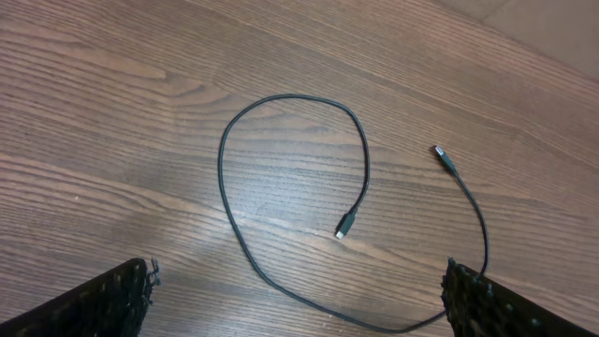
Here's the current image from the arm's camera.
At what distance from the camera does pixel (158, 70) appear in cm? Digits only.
31.7

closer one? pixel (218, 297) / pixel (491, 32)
pixel (218, 297)

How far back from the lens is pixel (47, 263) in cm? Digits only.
26.0

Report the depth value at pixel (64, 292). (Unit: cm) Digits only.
26.0

